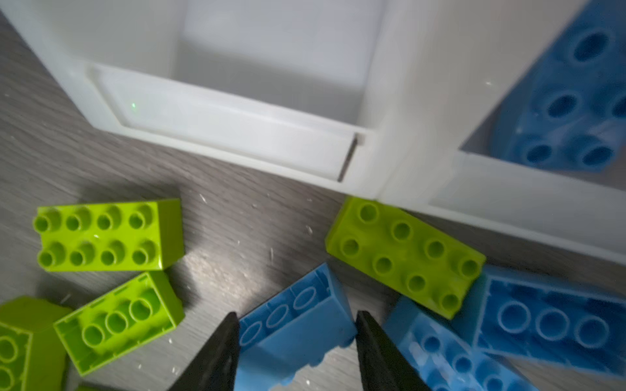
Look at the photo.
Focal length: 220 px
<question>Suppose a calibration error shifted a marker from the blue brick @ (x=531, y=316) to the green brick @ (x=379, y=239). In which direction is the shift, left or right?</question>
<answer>Left.</answer>
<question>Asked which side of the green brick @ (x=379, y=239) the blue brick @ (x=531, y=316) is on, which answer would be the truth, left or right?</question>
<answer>Right.</answer>
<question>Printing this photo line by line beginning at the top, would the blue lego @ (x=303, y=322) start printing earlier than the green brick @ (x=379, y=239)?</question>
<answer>No.</answer>
